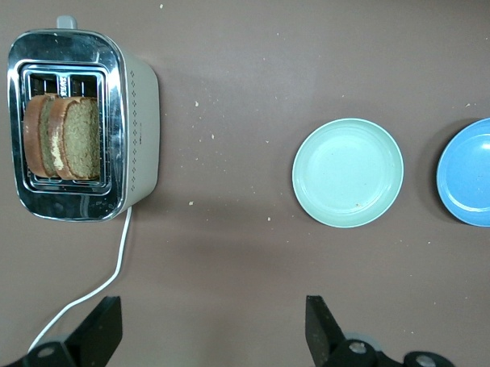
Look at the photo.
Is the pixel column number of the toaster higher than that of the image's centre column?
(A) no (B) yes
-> A
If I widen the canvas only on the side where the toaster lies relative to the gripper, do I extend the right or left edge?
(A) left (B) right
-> A
